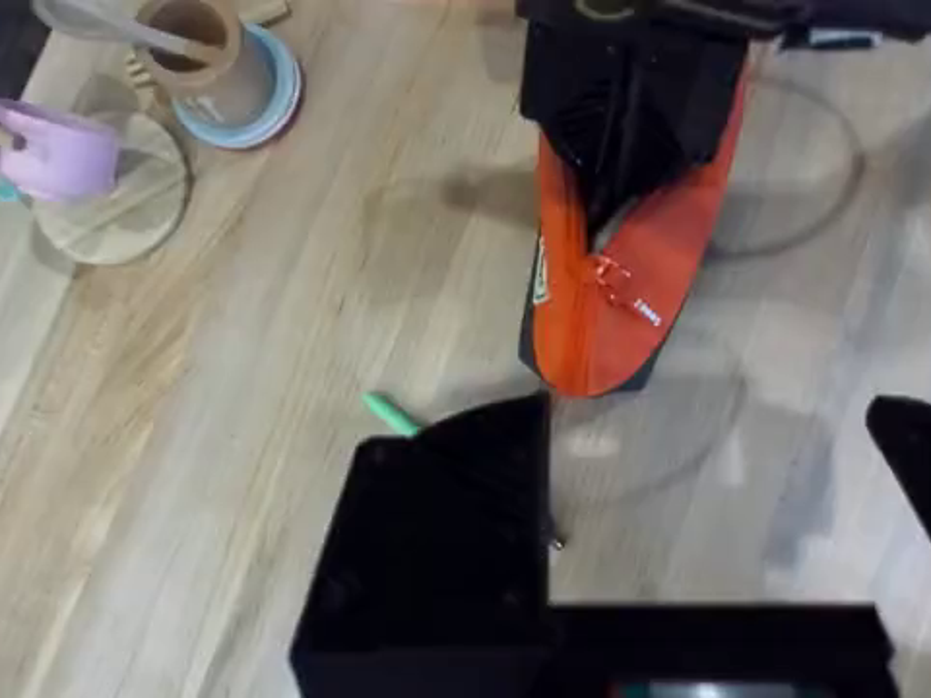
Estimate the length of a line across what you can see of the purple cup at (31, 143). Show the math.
Real span ≈ 4.1 cm
Edge pixels: (20, 188), (41, 107)
Span in pixels = √((41 − 20)² + (188 − 107)²) = 84 px
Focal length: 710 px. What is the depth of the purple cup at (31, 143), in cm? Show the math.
Depth = focal length × real span ÷ span in pixels = 710 × 4.1 ÷ 84 = 34.7 cm
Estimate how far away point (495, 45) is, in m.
0.45
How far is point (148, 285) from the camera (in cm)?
44.4
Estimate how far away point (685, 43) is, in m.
0.27
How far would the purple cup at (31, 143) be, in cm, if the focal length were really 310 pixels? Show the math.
Depth = focal length × real span ÷ span in pixels = 310 × 4.1 ÷ 84 = 15.1 cm
